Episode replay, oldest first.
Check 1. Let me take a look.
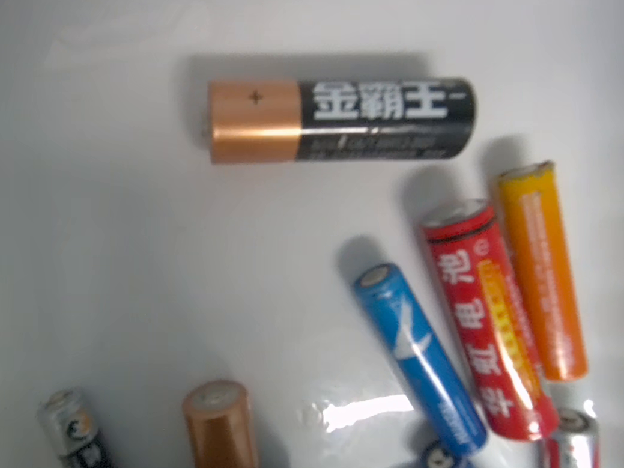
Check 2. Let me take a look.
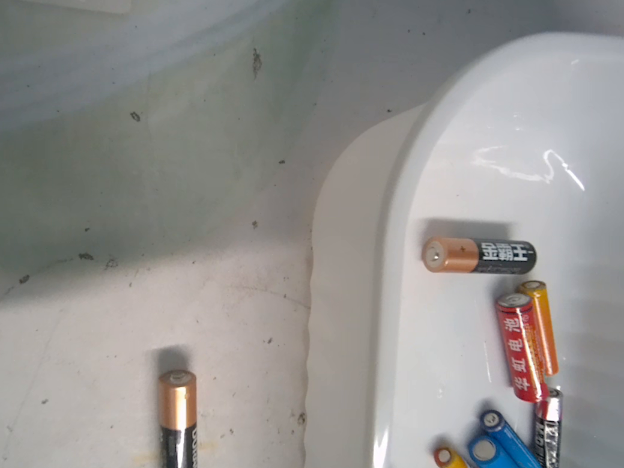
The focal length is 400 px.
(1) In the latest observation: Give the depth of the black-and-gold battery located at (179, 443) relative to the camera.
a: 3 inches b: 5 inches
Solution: b
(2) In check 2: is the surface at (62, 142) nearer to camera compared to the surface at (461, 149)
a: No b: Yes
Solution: b
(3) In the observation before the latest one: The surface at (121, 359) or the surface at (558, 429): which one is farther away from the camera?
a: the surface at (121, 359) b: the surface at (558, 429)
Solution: b
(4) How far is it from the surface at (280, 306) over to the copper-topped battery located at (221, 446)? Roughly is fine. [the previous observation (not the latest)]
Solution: 1 inch
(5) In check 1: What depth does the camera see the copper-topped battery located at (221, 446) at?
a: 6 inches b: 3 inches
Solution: b
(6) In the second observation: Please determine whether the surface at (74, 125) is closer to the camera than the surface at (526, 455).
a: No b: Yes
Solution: b
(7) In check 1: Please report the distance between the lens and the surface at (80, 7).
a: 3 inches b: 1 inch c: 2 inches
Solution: a
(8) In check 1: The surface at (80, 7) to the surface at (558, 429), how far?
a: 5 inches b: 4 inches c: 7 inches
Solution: a
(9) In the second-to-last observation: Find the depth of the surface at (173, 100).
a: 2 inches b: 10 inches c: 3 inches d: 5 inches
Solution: c
